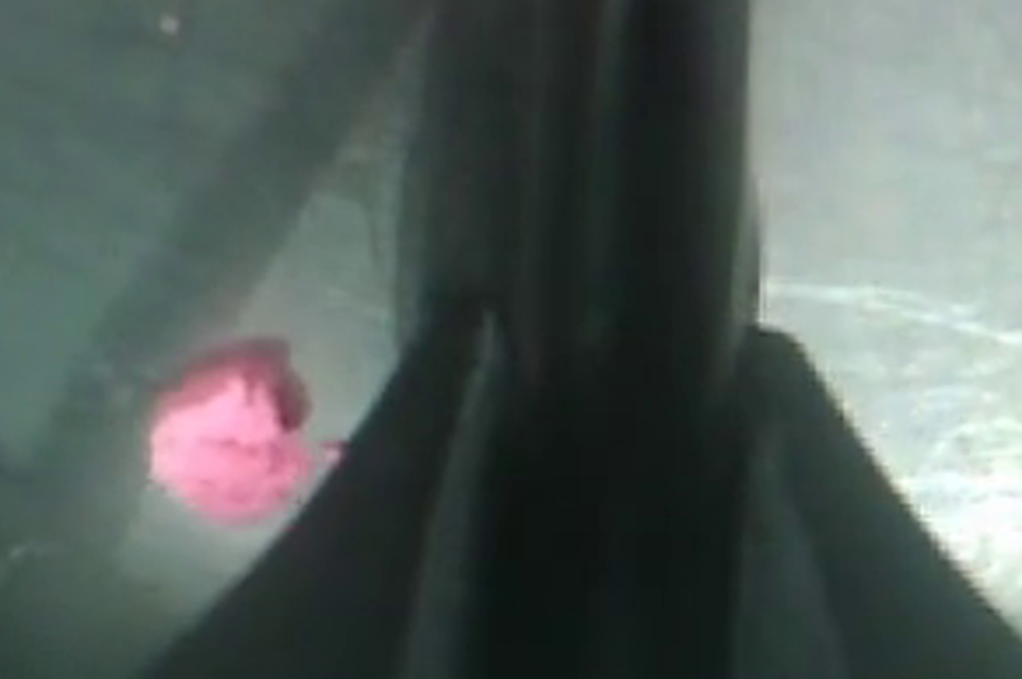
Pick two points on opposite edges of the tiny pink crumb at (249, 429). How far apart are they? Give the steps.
Real size ≈ 1.1 cm
Edge pixels: (153, 476), (304, 403)
Size in the image = √((304 - 153)² + (476 - 403)²) = 168 px
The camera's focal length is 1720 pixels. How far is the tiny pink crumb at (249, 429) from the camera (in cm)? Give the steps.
Depth = focal length × real size / size in the image = 1720 × 1.1 / 168 = 11.3 cm
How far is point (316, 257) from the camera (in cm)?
11.2
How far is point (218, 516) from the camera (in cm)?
11.8
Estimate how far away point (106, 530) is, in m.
0.117
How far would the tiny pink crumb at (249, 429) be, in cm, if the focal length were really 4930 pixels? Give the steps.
Depth = focal length × real size / size in the image = 4930 × 1.1 / 168 = 32.3 cm
